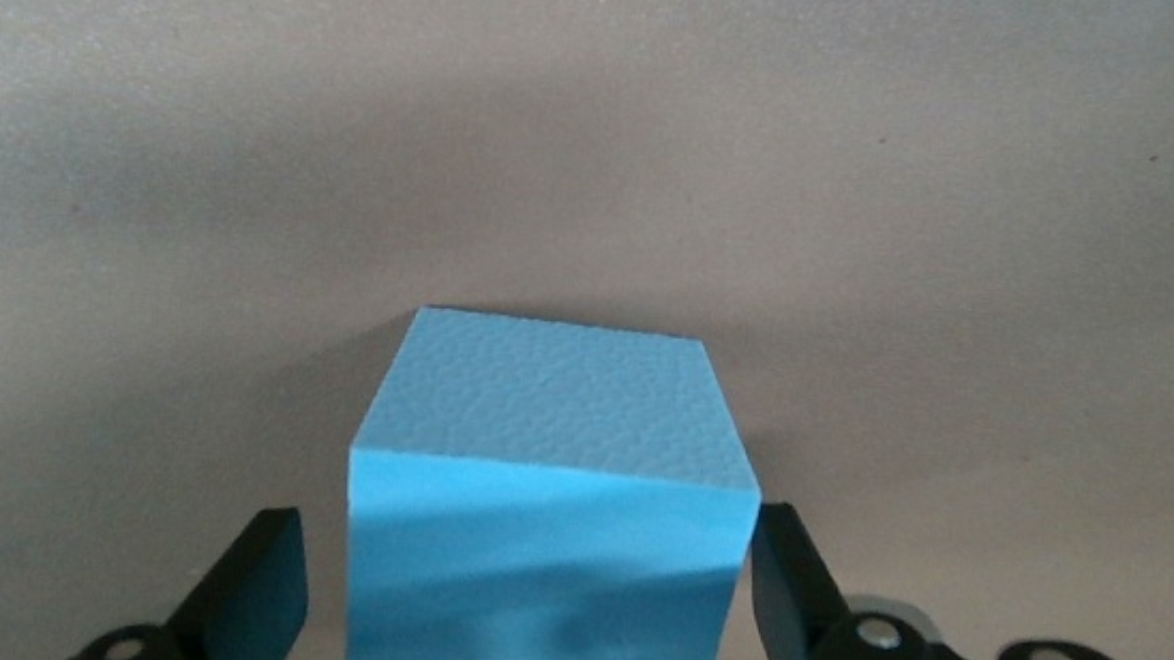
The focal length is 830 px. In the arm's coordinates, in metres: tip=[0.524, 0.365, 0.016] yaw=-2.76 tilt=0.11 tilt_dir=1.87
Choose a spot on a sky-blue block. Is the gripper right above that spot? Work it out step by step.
Sky-blue block: pixel (536, 545)
Going straight down, the gripper lands at: (529, 528)
Error right in the image ≈ 0.004 m
Error up in the image ≈ 0.022 m (as if seen from straight overhead; perspective puts the point's pixel below the landing spot)
Image right, in the arm's axes = (cos(yaw), sin(yaw)) = (cos(-2.76), sin(-2.76)) = (-0.928, -0.372)
Image up, in the arm's axes = (-sin(yaw), cos(yaw)) = (0.372, -0.928)
Move = error right · image right + error up · image up = 0.004 · (-0.928, -0.372) + 0.022 · (0.372, -0.928) = (0.004, -0.022) m
New position = tip + move = (0.524, 0.365) + (0.004, -0.022) = (0.528, 0.343) m
Distance to move = √(0.004² + (-0.022)²) = 0.022 m
Lined up (within 0.02 m)? 0.022 ≥ 0.02, so no
